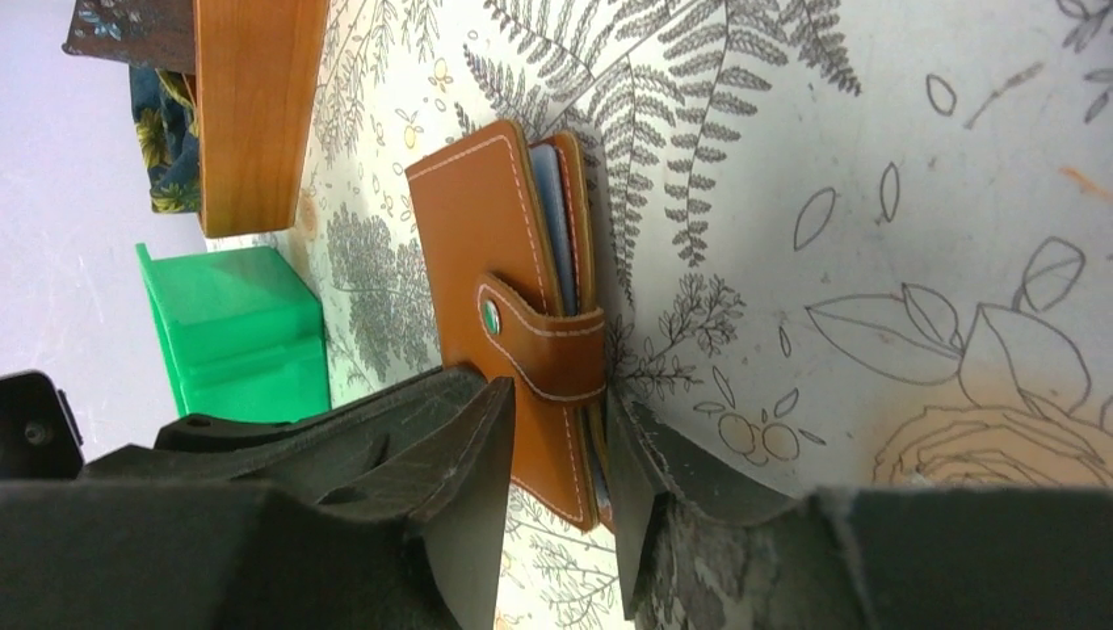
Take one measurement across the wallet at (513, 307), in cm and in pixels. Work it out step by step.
Physical size ~ 10.4 cm
Endpoints: (488, 126), (541, 502)
Size in pixels = sqrt((541 - 488)**2 + (502 - 126)**2) = 380 px
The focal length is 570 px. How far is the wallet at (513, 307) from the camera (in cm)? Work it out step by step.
Depth = focal length * physical size / size in pixels = 570 * 10.4 / 380 = 15.6 cm
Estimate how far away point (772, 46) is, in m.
0.10
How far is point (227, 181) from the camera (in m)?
0.30
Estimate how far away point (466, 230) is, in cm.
15.9
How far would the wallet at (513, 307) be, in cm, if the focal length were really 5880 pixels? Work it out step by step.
Depth = focal length * physical size / size in pixels = 5880 * 10.4 / 380 = 160.9 cm
